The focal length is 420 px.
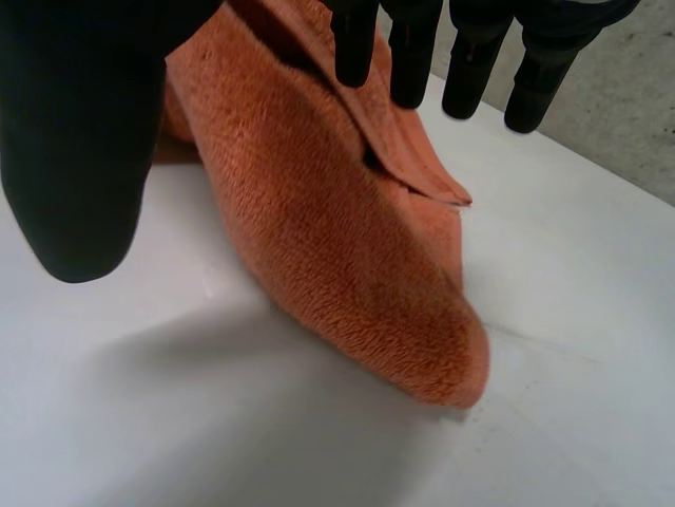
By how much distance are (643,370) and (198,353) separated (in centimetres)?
22.7

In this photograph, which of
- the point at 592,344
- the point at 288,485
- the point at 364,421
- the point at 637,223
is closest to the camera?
the point at 288,485

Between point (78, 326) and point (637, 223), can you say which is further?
point (637, 223)

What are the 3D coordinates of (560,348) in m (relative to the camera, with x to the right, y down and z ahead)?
(0.116, 0.050, 0.211)

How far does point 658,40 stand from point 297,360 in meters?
0.63

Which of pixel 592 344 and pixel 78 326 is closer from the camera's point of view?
pixel 78 326

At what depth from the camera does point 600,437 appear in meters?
0.17

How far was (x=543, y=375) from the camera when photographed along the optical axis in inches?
7.52

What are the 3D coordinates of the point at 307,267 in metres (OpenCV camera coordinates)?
(-0.010, 0.007, 0.164)

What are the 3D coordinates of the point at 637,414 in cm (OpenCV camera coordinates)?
(14.0, 7.6, 19.0)

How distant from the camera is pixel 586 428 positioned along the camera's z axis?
174 millimetres

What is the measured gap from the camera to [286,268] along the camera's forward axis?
0.539 ft

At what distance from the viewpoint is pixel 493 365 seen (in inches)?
7.31

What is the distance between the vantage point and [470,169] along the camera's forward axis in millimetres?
373

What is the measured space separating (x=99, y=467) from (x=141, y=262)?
0.268ft

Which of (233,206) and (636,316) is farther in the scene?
(636,316)

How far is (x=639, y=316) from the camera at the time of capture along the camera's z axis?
0.864 feet

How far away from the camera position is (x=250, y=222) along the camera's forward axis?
16.5 cm

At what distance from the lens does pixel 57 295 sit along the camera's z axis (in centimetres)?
14.9

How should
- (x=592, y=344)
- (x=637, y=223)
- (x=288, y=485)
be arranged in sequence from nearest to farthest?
(x=288, y=485)
(x=592, y=344)
(x=637, y=223)

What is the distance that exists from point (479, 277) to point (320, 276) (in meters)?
0.12

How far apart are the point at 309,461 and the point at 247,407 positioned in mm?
26

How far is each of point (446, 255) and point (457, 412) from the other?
0.10 m
